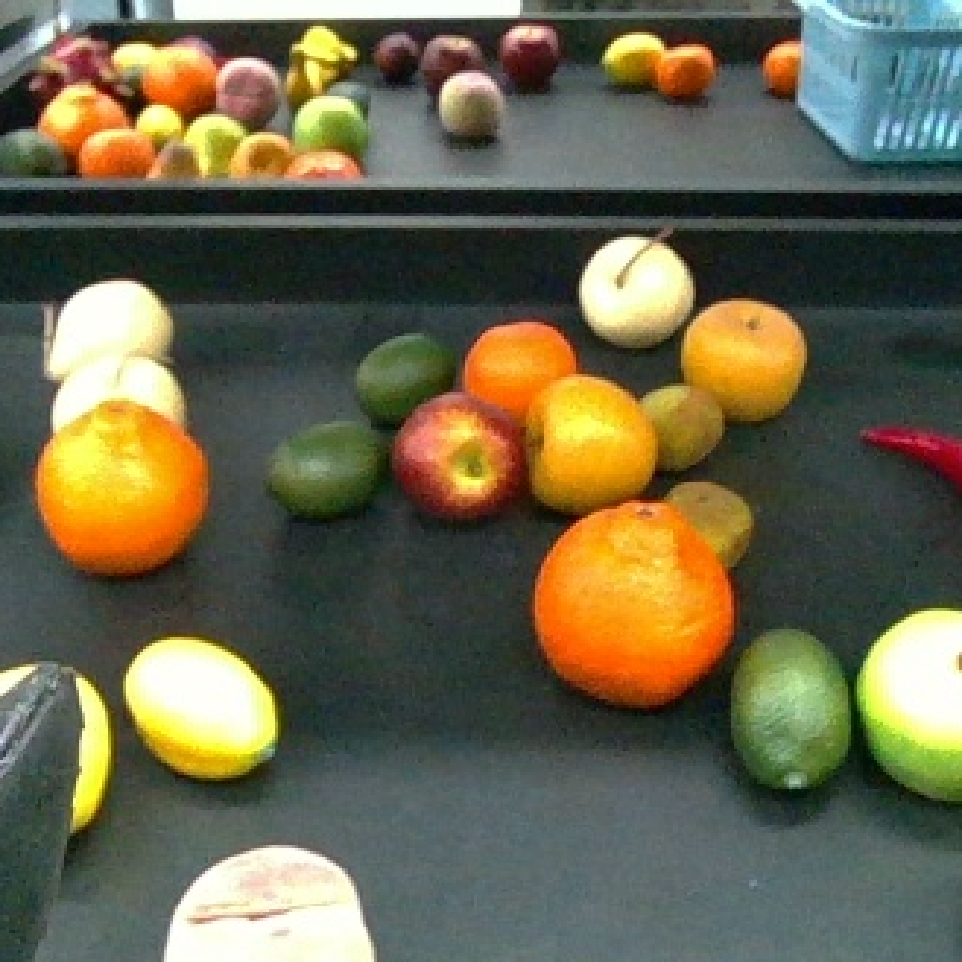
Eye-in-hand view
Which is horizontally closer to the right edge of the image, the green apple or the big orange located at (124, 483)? The green apple
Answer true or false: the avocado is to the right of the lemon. True
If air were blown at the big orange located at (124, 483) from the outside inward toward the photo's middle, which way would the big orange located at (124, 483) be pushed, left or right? Right
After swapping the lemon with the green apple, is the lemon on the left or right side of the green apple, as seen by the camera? Right
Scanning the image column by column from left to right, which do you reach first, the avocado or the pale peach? The pale peach
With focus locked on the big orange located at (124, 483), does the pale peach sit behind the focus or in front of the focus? In front of the focus
